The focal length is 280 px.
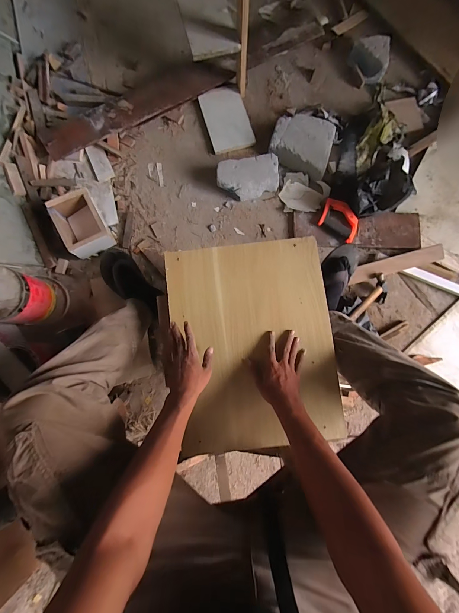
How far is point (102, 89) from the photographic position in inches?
39.42

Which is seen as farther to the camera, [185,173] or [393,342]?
[185,173]

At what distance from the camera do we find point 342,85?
3.378 feet

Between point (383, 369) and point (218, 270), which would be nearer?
point (383, 369)

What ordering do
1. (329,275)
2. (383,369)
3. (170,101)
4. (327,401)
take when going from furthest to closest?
(170,101)
(329,275)
(327,401)
(383,369)

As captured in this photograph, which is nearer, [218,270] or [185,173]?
[218,270]

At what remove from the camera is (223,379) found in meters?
0.643

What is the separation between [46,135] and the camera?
3.098 feet

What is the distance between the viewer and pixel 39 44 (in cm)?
103.4

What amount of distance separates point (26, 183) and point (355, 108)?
3.844 ft

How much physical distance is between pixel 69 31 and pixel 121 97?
387 millimetres

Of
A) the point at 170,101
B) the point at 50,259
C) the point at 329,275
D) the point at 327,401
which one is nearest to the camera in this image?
the point at 327,401

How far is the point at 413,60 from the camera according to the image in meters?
1.024

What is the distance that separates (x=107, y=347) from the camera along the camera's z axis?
0.614 meters

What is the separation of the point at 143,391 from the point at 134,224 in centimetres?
54.9

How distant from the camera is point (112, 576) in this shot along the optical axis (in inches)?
10.74

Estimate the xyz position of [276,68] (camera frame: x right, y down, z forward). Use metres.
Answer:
(0.175, -0.879, 1.028)

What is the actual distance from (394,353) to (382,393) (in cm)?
11.1

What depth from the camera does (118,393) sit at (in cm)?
84.1

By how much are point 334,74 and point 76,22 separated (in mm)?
998

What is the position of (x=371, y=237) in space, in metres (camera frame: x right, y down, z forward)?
(0.465, -0.227, 0.914)

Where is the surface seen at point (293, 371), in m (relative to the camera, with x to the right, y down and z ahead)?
(0.139, 0.142, 0.608)

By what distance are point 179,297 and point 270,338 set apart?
0.790 ft
